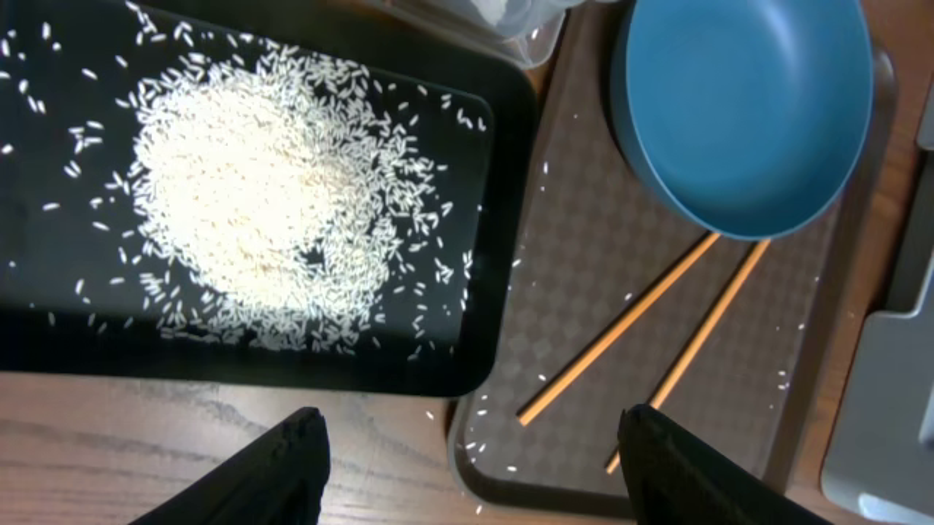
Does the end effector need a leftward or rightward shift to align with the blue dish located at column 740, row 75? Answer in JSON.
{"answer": "right"}
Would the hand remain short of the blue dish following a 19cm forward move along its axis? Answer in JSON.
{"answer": true}
